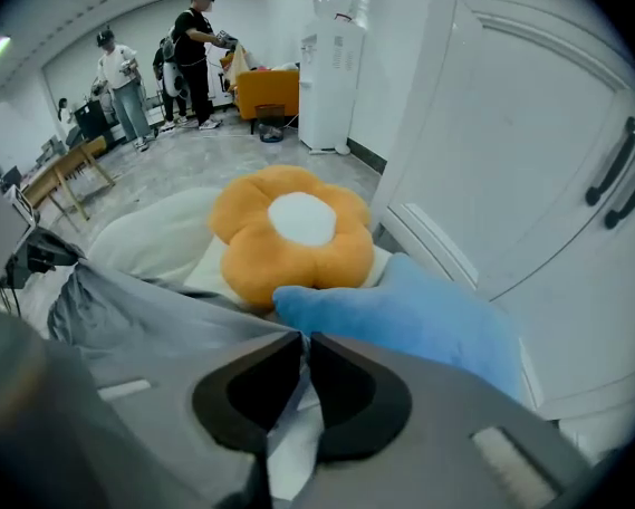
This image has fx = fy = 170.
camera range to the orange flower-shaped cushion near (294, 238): 9.8 inches
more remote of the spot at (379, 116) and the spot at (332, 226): the spot at (379, 116)
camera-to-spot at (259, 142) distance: 43.8 inches
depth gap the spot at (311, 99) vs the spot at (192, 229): 21.5 inches
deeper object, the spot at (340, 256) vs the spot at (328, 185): the spot at (328, 185)
